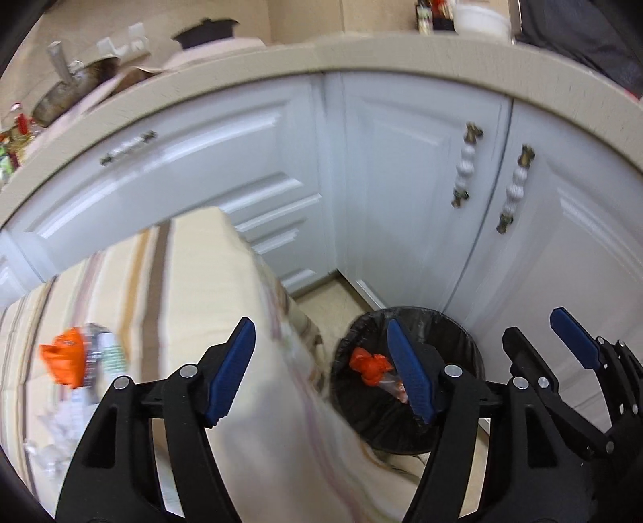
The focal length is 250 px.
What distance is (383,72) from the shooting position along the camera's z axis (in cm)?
30.9

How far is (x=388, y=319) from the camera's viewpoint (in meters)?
0.44

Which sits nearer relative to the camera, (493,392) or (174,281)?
(493,392)

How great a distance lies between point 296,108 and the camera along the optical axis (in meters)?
0.46

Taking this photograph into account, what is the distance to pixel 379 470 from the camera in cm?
20.3

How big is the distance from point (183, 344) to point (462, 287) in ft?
1.36

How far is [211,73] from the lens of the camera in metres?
0.31

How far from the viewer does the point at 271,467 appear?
10.6cm

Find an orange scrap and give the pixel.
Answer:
(64, 360)

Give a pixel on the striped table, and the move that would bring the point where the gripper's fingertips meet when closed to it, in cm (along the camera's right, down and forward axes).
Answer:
[193, 290], offset (-12.2, -0.6, 8.1)

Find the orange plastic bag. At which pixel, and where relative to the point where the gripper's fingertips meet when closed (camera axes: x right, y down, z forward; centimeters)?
[368,364], offset (8.0, 14.8, 27.3)

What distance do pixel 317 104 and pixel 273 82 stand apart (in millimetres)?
118

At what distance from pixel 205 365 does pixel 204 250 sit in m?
0.20

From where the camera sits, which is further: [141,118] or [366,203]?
[366,203]

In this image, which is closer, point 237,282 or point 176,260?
point 237,282

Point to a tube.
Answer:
[109, 354]

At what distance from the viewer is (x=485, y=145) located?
234mm

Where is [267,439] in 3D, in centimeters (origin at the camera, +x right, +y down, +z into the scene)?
(-3.4, 10.9, 12.1)

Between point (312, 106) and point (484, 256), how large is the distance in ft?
1.48

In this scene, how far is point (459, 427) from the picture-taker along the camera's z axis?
0.156ft

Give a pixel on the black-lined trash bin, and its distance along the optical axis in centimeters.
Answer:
(454, 320), 42.6 centimeters

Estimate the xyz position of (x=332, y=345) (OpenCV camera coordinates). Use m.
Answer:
(0.033, 0.272, 0.761)
